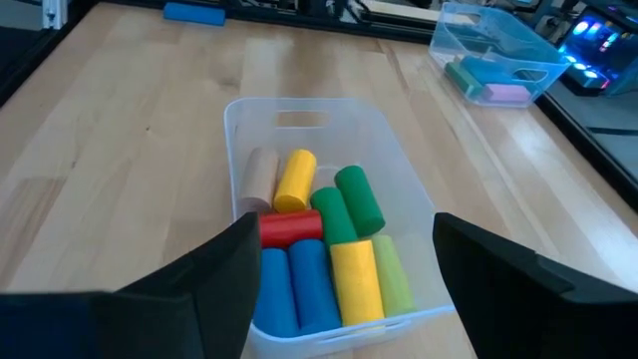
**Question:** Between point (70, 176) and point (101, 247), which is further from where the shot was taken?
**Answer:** Point (70, 176).

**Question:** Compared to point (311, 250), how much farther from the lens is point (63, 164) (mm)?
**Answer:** 51 millimeters.

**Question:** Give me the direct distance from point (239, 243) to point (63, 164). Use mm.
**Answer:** 300 millimeters.

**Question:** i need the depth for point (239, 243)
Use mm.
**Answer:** 83 millimeters.

